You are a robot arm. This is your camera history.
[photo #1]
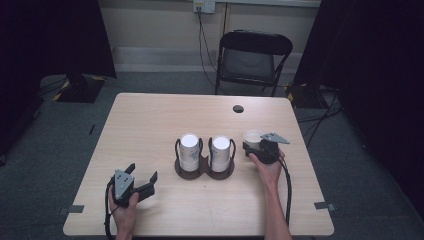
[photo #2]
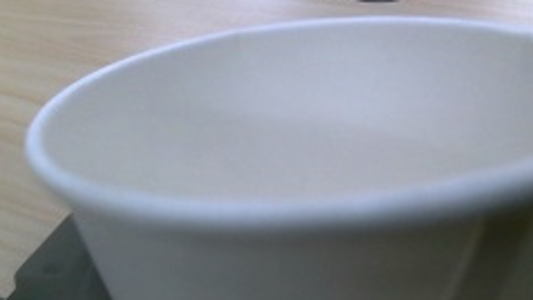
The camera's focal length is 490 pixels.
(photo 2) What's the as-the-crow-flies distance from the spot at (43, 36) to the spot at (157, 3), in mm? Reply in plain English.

Straight line: 64 mm.

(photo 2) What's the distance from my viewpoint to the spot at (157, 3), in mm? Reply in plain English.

Around 277 mm.

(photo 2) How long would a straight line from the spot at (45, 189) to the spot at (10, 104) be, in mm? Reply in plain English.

About 65 mm, straight-line.

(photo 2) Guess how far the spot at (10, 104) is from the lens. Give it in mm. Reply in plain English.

The camera is 215 mm from the spot at (10, 104).

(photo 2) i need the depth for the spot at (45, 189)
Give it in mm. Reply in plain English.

Roughly 172 mm from the viewpoint.

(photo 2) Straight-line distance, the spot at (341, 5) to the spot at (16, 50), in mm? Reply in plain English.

Somewhere around 169 mm.

